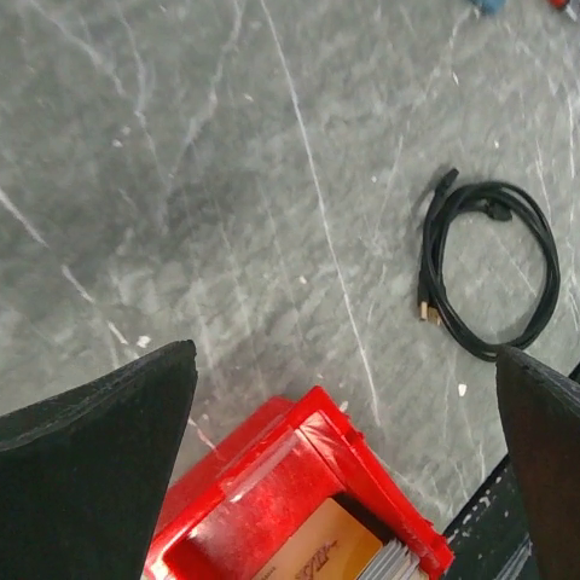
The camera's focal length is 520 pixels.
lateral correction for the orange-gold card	Left.
